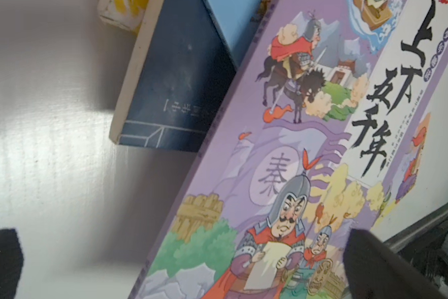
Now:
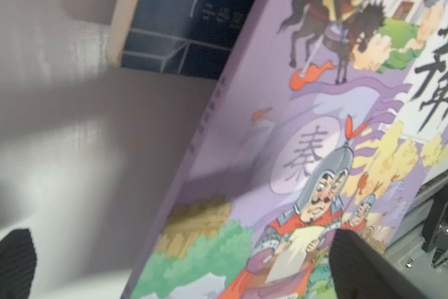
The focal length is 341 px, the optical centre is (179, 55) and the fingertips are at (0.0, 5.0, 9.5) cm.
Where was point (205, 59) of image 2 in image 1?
[176, 137]
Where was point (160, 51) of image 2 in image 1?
[144, 133]
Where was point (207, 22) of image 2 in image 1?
[175, 113]
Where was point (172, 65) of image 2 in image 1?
[152, 142]
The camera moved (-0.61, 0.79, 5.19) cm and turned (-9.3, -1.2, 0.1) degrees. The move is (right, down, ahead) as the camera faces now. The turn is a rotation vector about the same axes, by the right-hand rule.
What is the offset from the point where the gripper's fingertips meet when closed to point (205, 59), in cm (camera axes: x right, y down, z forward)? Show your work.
Same point in image 1: (176, 137)
Lens distortion: small
Without the rotation = (176, 137) rotated by (9.3, 1.2, -0.1) degrees = (183, 80)
Disparity in x = 183 - 205 = -22 px
Pixels from centre = 183 - 179 = 4 px
Depth = (focal length * move right - pixels from centre * move ahead) / disparity = (341 * (-0.61) - 4 * 5.19) / (-22) = (-208.01 - 20.76) / (-22) = -228.77 / (-22) = 10.4 cm
Right of the camera = (x - centre x) * depth / focal length = (205 - 179) * 10.4 / 341 = 0.8 cm
Down from the camera = (y - centre y) * depth / focal length = (59 - 55) * 10.4 / 341 = 0.1 cm
Offset = (right, down, depth) - fingertips = (0.8, 0.1, 10.4) - (0.0, 5.0, 9.5) = (0.8, -4.9, 0.9) cm
Between the fingers? no
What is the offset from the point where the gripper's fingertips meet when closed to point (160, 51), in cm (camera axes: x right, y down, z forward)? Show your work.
Same point in image 1: (144, 133)
Lens distortion: small, but non-square pixels can throw off triangulation
Depth by eye: about 8.7 cm
Right of the camera = (x - centre x) * depth / focal length = (160 - 179) * 8.7 / 341 = -0.5 cm
Down from the camera = (y - centre y) * depth / focal length = (51 - 55) * 8.7 / 341 = -0.1 cm
Offset = (right, down, depth) - fingertips = (-0.5, -0.1, 8.7) - (0.0, 5.0, 9.5) = (-0.5, -5.1, -0.8) cm
Between the fingers? no
